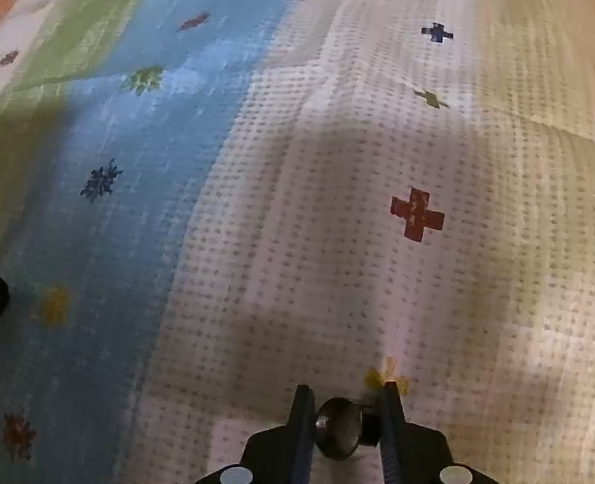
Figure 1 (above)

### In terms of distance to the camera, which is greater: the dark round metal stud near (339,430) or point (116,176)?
point (116,176)

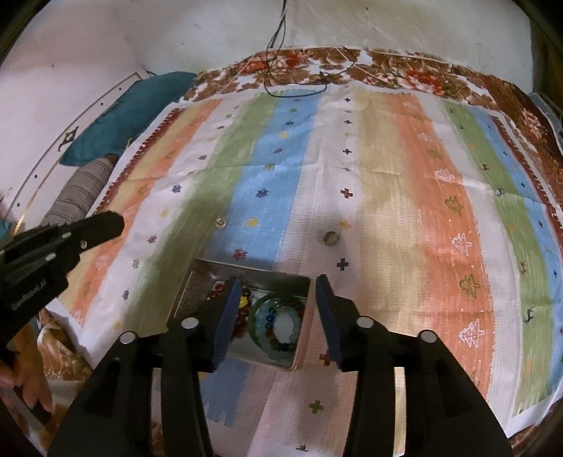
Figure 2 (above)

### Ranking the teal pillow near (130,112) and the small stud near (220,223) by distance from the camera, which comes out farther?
teal pillow

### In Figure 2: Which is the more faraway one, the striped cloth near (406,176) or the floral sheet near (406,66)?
floral sheet

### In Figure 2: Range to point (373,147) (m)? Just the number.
0.372

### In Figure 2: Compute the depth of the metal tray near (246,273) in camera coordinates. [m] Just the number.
0.230

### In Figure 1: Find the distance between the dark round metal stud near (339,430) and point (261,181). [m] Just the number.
0.093

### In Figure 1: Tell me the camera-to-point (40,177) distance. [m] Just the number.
0.186

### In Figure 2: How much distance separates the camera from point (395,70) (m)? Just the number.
0.542

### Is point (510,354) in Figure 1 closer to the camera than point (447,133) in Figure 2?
yes

